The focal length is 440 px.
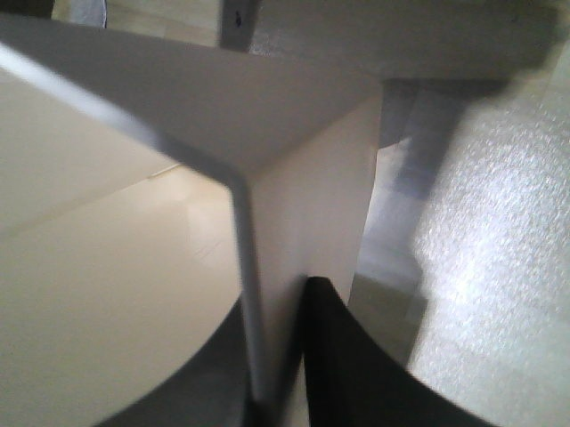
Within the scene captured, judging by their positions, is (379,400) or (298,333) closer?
(379,400)

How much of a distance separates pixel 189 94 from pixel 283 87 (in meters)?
0.032

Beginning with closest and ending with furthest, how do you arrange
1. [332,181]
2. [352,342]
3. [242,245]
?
[242,245] < [352,342] < [332,181]

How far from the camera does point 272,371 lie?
0.311 feet

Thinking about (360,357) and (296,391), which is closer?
(360,357)

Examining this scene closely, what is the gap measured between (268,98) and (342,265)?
16.7 centimetres

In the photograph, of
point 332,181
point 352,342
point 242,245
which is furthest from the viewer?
point 332,181

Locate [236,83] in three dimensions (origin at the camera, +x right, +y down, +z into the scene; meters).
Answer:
(-0.011, -0.024, 0.092)

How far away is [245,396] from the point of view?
0.066 metres

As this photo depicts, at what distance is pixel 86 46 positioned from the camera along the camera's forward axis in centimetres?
8.2

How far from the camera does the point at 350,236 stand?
239mm

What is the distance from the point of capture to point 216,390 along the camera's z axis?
0.066m

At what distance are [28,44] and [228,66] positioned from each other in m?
0.044

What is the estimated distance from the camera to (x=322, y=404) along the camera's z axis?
0.085m

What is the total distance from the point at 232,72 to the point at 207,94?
23 millimetres

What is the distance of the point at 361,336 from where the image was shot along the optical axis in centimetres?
8.6

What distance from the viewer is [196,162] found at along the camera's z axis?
58 mm

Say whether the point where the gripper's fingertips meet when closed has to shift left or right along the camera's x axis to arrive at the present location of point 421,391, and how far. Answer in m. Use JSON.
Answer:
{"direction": "right", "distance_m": 0.020}

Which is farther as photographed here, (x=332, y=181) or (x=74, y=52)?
(x=332, y=181)

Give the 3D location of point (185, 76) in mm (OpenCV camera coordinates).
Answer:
(-20, -24, 85)

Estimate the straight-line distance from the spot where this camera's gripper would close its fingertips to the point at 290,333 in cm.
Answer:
2.7

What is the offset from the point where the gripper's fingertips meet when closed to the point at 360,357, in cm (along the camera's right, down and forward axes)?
(1.3, -0.2, -4.3)

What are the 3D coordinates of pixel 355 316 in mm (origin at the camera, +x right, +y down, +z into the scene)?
(277, 475, 1776)

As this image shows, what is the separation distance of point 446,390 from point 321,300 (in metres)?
1.853

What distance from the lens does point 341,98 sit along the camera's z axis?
111mm

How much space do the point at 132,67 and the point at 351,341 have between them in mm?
65
